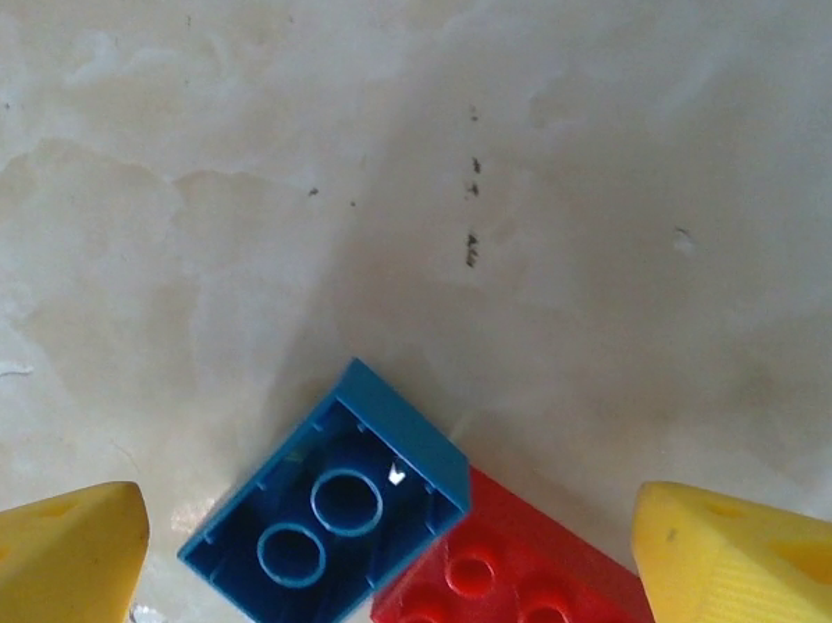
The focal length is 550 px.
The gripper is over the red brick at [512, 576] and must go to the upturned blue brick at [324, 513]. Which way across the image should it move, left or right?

left

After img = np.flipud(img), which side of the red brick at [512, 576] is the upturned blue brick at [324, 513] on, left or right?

left

